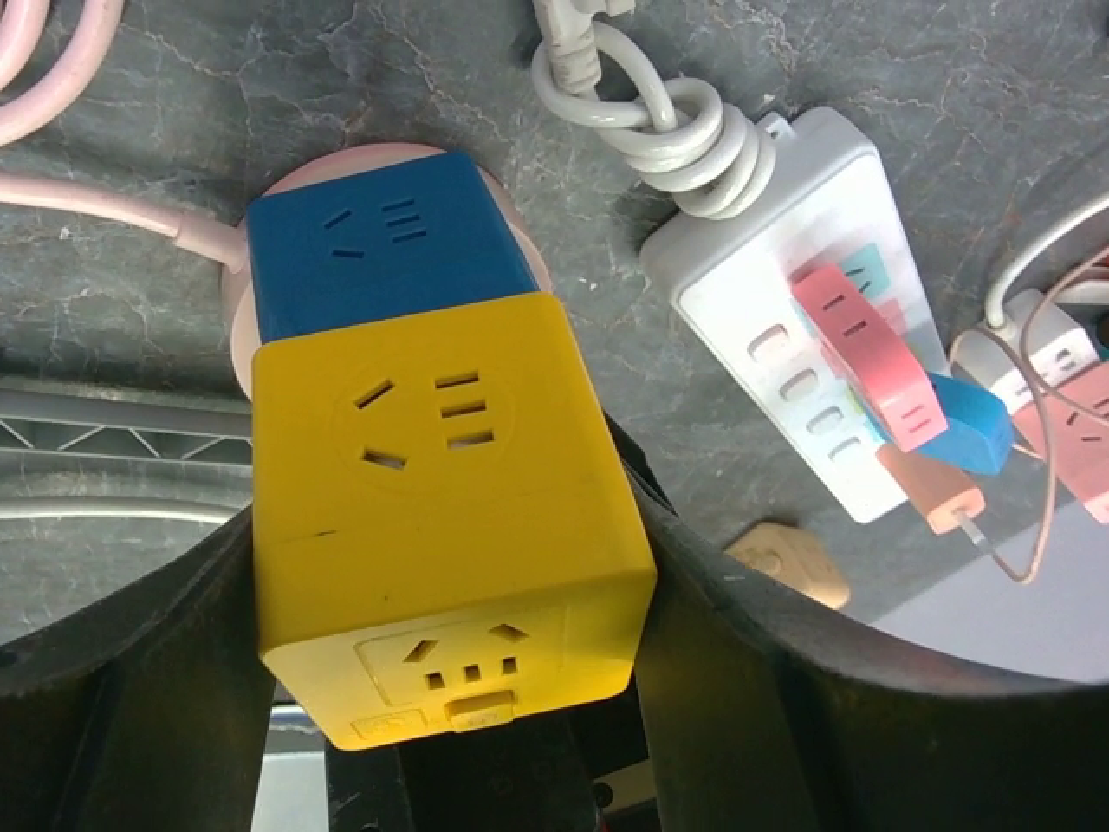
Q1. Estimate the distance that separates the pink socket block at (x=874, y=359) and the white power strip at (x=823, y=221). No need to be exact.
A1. It's about 5 centimeters.

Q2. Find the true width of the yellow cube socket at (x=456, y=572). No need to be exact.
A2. I'd put it at 6 centimeters.

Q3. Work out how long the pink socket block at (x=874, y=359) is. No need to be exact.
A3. 7 centimeters end to end.

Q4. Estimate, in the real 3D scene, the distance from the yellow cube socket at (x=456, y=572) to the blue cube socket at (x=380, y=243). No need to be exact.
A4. I'd say 8 centimeters.

